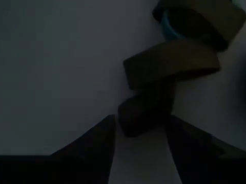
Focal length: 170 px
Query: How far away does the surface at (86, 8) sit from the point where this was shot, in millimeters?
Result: 123 mm.
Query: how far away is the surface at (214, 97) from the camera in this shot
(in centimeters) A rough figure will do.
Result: 11 cm.
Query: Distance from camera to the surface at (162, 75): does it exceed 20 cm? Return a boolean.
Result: False
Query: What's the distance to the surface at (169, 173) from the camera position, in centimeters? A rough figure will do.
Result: 11 cm.
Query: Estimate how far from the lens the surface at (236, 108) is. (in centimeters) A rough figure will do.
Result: 10 cm.
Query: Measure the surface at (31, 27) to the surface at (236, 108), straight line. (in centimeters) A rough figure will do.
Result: 16 cm.
